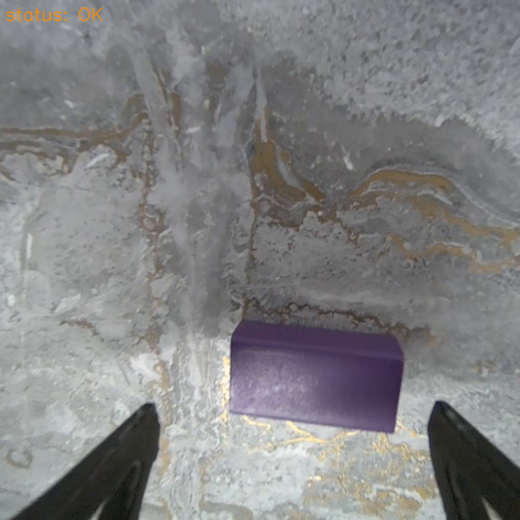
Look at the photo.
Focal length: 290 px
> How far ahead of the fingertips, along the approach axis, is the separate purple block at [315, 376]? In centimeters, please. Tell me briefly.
1.1 centimeters forward.
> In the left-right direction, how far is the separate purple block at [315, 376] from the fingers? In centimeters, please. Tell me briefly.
0.6 centimeters to the right, roughly.
